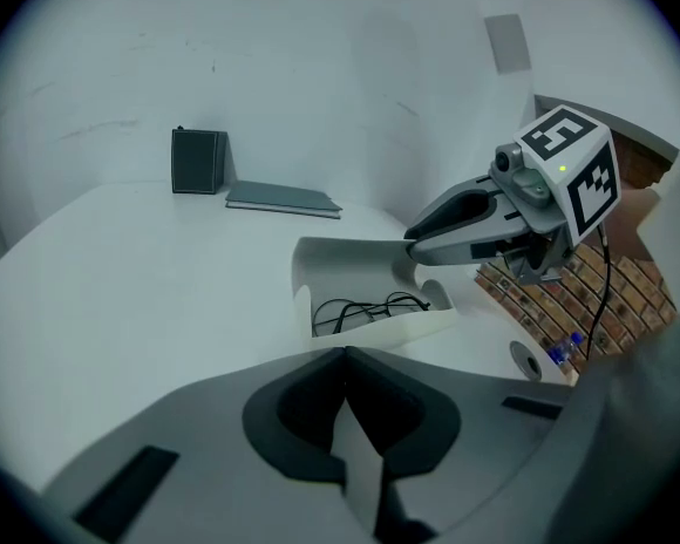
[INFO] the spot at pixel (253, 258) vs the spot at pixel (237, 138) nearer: the spot at pixel (253, 258)
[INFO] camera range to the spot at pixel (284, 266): 199 millimeters
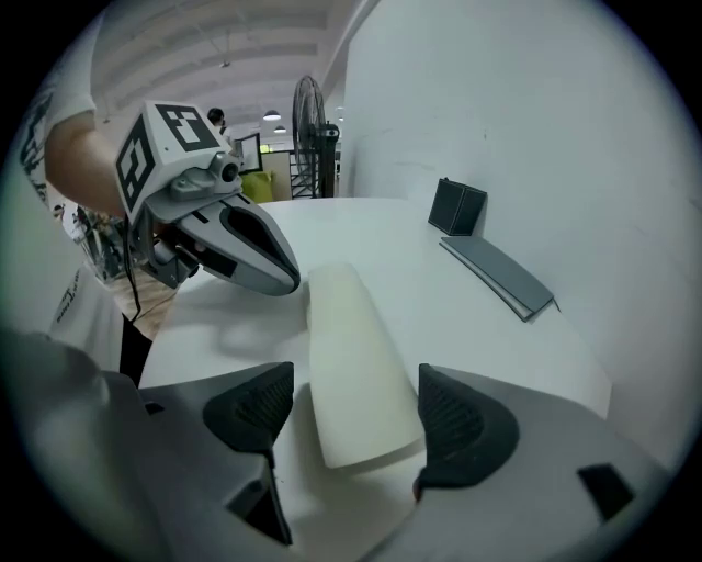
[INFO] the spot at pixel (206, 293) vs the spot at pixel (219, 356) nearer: the spot at pixel (219, 356)
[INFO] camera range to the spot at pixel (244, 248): 117 millimeters
